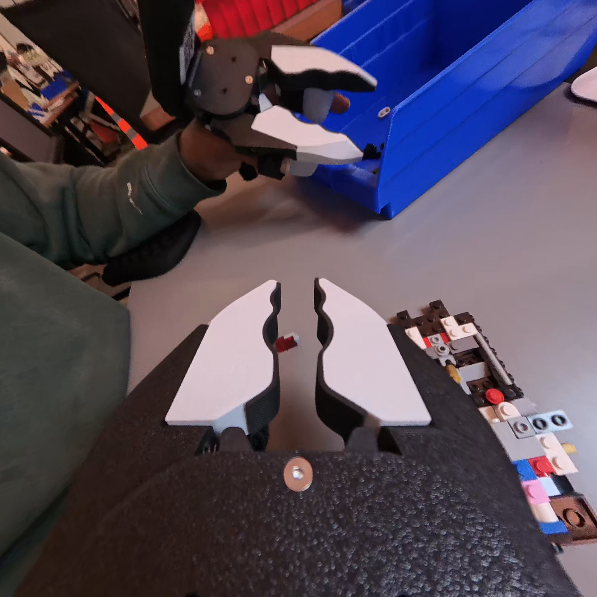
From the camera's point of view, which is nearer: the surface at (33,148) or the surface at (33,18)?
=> the surface at (33,148)
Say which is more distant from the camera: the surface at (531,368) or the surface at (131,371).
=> the surface at (131,371)
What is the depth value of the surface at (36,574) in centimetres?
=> 4.1 cm
